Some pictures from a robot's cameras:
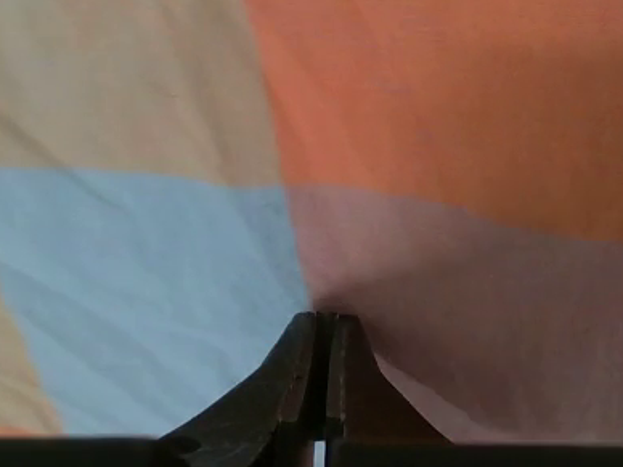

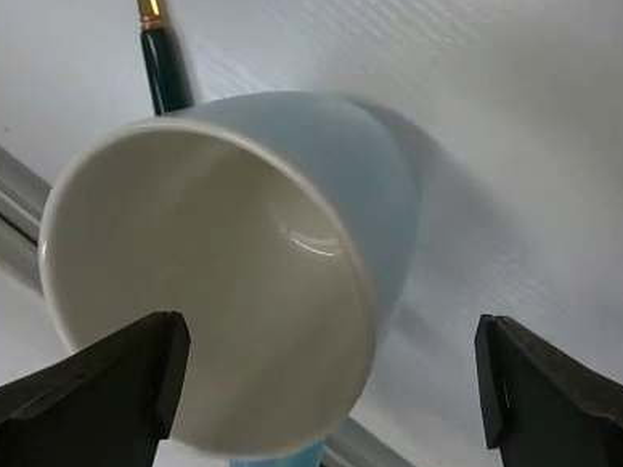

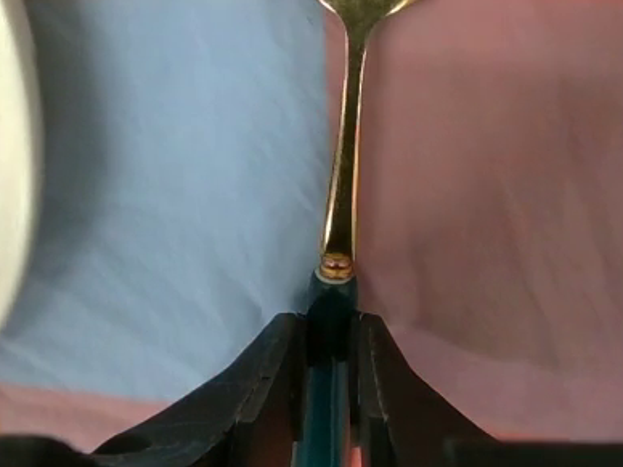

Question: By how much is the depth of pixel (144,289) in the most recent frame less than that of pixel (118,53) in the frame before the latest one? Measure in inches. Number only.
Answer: 3.4

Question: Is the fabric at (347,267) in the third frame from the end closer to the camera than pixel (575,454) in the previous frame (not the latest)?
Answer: No.

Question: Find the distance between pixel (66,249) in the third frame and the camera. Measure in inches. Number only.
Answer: 6.1

